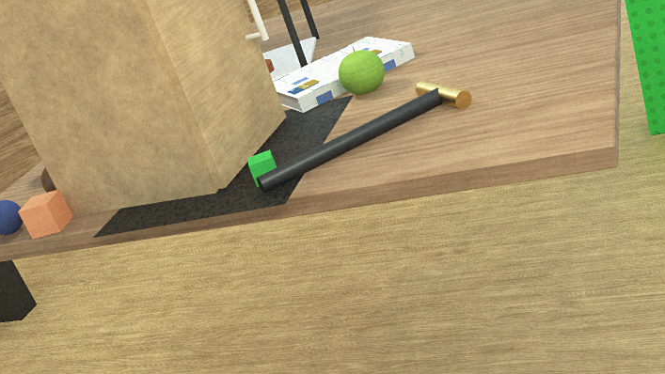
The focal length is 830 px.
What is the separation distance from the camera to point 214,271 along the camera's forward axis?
2.932 m

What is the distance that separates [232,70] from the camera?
1.258m

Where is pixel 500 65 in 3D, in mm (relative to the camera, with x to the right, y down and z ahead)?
(258, -187, 1283)

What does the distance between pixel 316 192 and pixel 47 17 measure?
44.6 centimetres

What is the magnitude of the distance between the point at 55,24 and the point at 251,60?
12.12 inches

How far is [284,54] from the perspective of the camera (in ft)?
5.815

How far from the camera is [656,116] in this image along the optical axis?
8.971 feet

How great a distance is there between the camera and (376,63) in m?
1.339

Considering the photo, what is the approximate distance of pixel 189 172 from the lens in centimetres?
119.3

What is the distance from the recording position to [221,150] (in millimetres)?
1199

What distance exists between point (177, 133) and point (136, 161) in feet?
0.300

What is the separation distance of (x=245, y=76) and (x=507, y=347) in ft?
3.588

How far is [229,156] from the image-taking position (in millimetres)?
1217

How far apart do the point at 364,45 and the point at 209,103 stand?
44.7 cm

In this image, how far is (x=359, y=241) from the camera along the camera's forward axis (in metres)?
2.773

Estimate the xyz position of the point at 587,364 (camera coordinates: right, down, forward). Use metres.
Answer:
(0.576, 0.401, 1.896)

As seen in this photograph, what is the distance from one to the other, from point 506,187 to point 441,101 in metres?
1.642

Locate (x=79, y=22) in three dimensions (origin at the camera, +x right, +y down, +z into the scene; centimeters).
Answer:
(-34.4, -22.4, 112.5)
